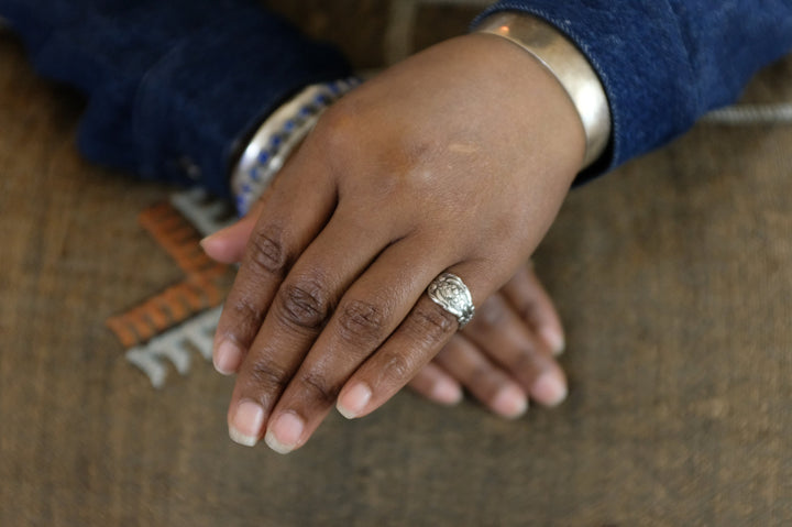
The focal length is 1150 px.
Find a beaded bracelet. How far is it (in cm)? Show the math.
Position in the image: (282, 139)
Opposite edges: (234, 195), (351, 77)
Apparent span = sqrt((351 - 234)**2 + (195 - 77)**2) = 166 px
Physical span ~ 6.5 cm
Distance = focal length * physical span / apparent span = 1150 * 6.5 / 166 = 45.0 cm
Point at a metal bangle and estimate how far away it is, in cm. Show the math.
Position in the image: (561, 70)
Opposite edges: (512, 12), (609, 138)
Apparent span = sqrt((609 - 512)**2 + (138 - 12)**2) = 159 px
Physical span ~ 5.5 cm
Distance = focal length * physical span / apparent span = 1150 * 5.5 / 159 = 39.8 cm
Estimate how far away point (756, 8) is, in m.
0.428
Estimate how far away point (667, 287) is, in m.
0.454
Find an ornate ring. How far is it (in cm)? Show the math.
Position in the image: (452, 297)
Opposite edges: (437, 277), (470, 320)
Apparent span = sqrt((470 - 437)**2 + (320 - 277)**2) = 54 px
Physical span ~ 1.8 cm
Distance = focal length * physical span / apparent span = 1150 * 1.8 / 54 = 38.3 cm
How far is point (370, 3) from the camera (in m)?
0.520
